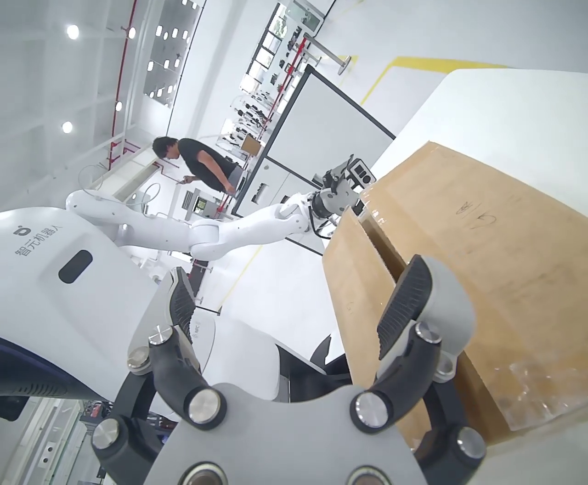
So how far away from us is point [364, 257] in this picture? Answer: 32.3 cm
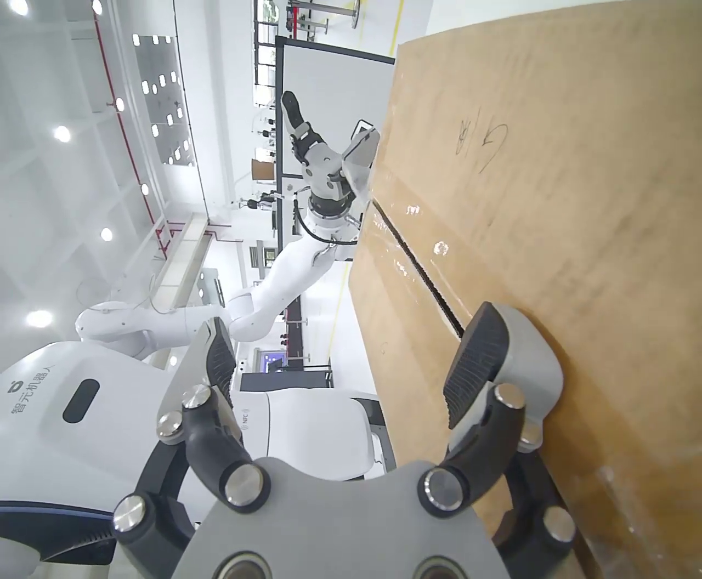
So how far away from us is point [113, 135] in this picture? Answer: 404.5 cm
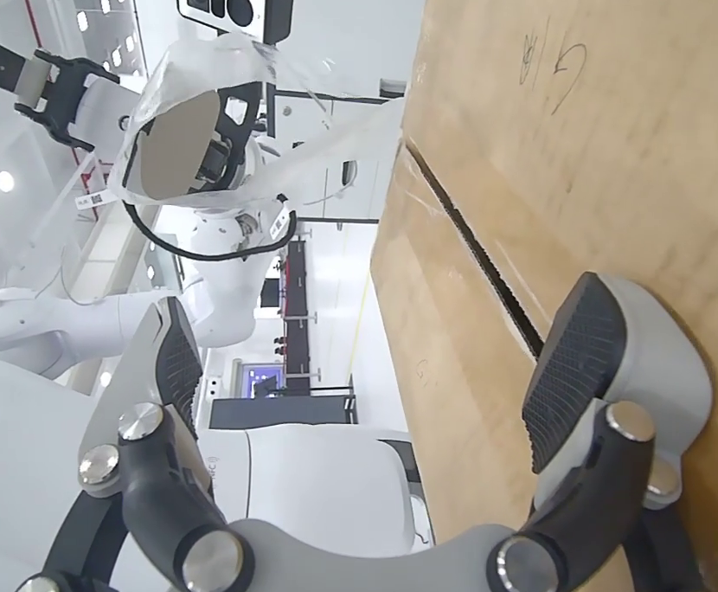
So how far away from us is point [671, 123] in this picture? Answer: 8.9 cm
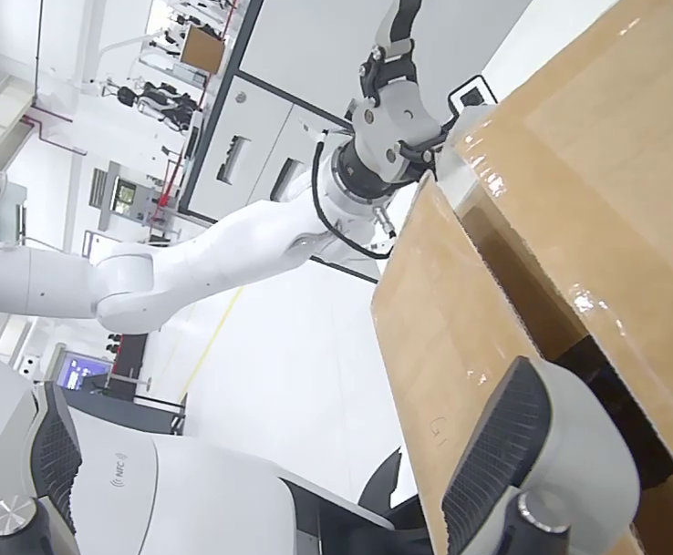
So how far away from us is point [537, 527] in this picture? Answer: 7.5 cm
